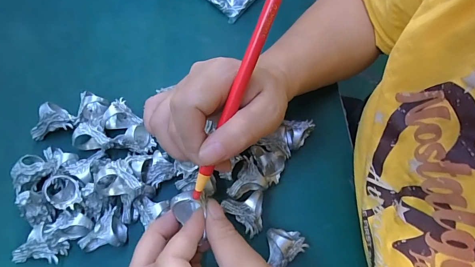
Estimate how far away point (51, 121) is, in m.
0.28
